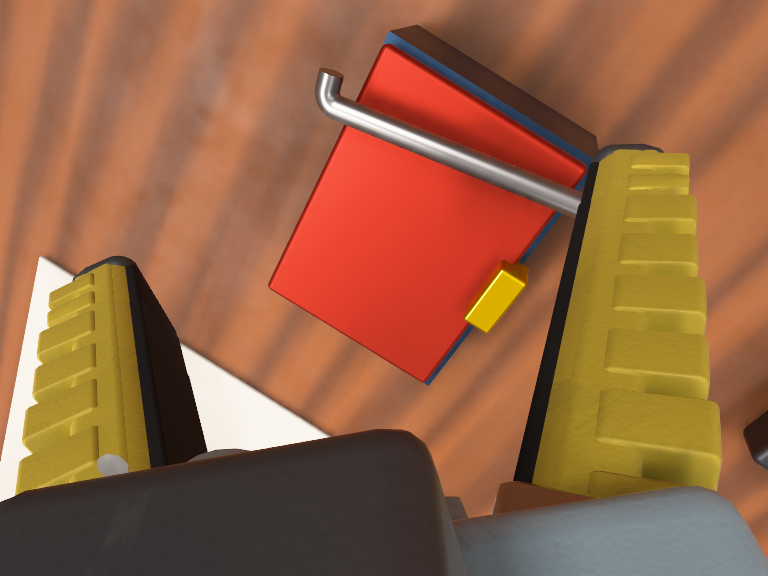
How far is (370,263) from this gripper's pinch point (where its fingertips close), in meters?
0.131

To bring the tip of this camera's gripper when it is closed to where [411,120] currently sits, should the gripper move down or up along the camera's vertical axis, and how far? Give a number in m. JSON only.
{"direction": "up", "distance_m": 0.060}

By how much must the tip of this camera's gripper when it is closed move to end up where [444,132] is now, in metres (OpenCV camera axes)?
(0.029, -0.055, 0.094)

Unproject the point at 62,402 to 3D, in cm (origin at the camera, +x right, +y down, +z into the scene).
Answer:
(-5.4, 1.9, 9.7)

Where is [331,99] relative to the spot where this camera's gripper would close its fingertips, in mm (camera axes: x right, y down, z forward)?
(-16, -64, 82)

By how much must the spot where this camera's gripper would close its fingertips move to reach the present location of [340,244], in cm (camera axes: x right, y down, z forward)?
(-1.6, -1.2, 13.0)

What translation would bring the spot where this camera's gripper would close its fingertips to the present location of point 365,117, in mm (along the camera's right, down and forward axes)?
(-2, -57, 81)

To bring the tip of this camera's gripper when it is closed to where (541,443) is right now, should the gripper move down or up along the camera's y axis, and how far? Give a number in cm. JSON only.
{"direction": "down", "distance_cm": 2.8}

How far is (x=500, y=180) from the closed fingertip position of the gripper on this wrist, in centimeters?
9.6

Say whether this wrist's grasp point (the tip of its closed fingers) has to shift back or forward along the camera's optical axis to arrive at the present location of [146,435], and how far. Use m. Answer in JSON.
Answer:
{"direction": "back", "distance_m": 0.052}

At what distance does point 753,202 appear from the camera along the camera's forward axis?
10.56 inches

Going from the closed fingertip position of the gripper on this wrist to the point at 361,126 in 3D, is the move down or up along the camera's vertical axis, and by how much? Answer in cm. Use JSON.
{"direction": "up", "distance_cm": 5.4}

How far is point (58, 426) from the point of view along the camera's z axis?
0.094 meters

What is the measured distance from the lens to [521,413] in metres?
0.357

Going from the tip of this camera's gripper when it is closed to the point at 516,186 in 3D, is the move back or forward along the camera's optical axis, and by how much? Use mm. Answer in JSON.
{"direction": "forward", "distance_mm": 76}

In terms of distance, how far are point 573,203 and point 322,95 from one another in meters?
0.104

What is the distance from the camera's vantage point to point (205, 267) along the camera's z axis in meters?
0.375

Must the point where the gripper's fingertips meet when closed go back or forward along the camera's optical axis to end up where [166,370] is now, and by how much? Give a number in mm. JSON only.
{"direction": "back", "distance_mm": 26}
